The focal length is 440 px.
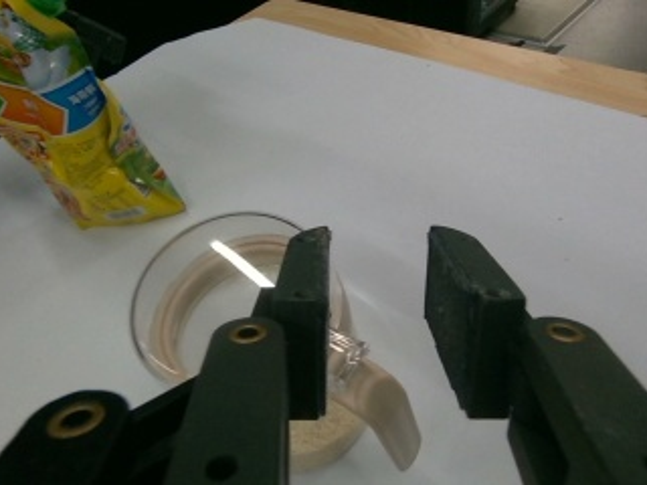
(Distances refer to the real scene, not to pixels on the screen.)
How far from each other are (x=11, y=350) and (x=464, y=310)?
1.118 feet

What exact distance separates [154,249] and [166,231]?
0.018 meters

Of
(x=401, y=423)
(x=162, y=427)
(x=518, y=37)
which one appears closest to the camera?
(x=162, y=427)

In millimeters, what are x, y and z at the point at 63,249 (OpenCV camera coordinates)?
(-211, 6, 367)

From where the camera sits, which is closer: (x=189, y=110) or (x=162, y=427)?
(x=162, y=427)

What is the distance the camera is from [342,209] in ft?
1.078

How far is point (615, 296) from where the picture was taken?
237 millimetres

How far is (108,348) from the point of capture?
0.294 m

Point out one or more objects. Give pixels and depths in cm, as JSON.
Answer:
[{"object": "mug", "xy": [211, 294], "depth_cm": 19.9}, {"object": "pouch", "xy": [69, 112], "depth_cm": 27.3}]

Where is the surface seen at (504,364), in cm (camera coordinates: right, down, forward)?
(3.2, 2.2, 7.6)

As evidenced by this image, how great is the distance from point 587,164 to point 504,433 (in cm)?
20.3

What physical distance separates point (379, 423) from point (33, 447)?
0.113 meters

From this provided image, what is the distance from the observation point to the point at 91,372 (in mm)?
285

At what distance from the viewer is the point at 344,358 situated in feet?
0.469

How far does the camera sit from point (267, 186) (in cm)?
36.3

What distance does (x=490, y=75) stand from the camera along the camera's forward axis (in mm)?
430

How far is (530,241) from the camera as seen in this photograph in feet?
0.896

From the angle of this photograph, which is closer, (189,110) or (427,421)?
(427,421)
